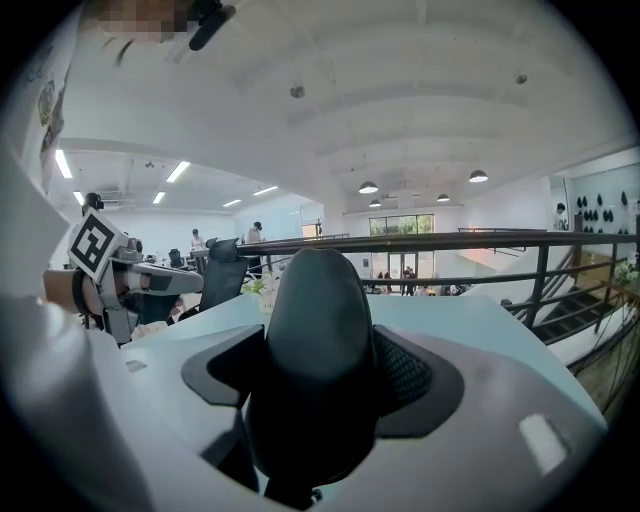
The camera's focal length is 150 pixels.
(1) I need to know which of point (208, 146) and point (362, 219) is farther from the camera.
Options: point (208, 146) | point (362, 219)
Solution: point (362, 219)
(2) Would you say point (325, 158) is behind point (361, 145), depth-wise, from the camera's view?
Options: No | Yes
Solution: Yes
(3) Tell me how far into the scene point (298, 156) sits, measured from the camera.
Options: 6.02m | 3.33m
Solution: 3.33m
(4) Depth to point (201, 272), please.
Options: 1.40m | 3.05m | 6.68m
Solution: 1.40m
(5) How far is point (201, 272) located from point (264, 129)?
Options: 2.68m | 1.12m | 1.73m
Solution: 2.68m
(6) How far back from the lens is point (264, 129)?
Options: 2.26m | 4.44m
Solution: 2.26m
